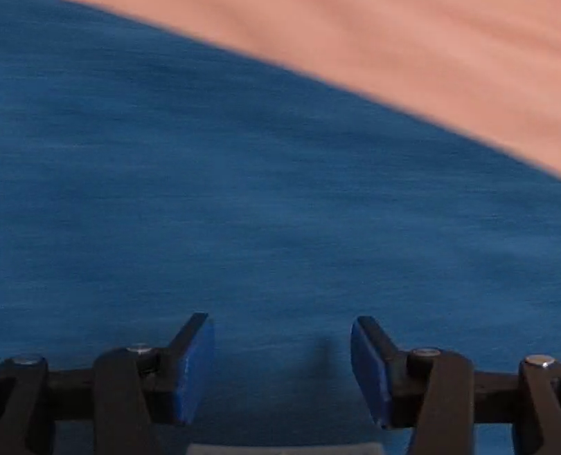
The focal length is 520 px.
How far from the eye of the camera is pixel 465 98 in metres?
0.306

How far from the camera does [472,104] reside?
0.304 metres

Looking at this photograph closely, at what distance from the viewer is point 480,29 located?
353mm

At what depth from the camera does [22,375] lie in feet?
0.270

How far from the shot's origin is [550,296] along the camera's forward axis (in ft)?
0.779

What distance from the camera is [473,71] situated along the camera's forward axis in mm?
323

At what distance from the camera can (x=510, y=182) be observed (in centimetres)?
26.7

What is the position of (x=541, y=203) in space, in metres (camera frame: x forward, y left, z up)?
(0.265, -0.148, 0.012)

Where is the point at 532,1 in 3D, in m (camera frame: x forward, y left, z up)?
(0.405, -0.236, 0.209)

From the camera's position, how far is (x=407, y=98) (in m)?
0.295

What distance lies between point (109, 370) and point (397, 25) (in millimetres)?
316

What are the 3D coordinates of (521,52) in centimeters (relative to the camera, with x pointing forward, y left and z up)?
(35.1, -18.7, 13.4)

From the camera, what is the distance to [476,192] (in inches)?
10.17
